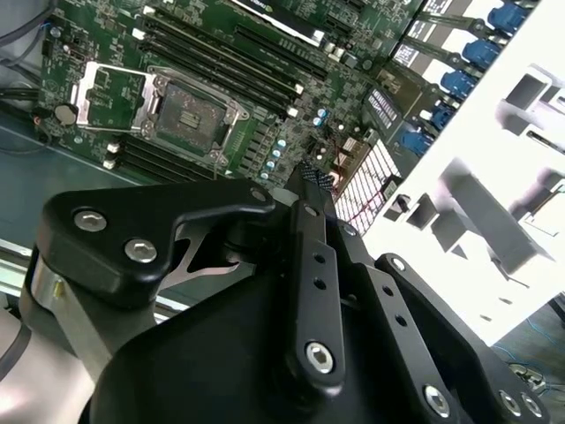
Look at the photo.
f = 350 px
Q: How far back from the point at (319,42) is the point at (106,13) along the optical axis?
a) 10.4 centimeters
b) 5.4 centimeters
c) 2.8 centimeters
d) 19.9 centimeters
A: b)
Q: the depth at the point at (387,57)?
a) 19.6 centimeters
b) 31.1 centimeters
A: b)
Q: How far is the point at (510,97) from where the picture was taken?
a) 104.0 centimeters
b) 58.0 centimeters
c) 186.6 centimeters
d) 32.3 centimeters
A: d)
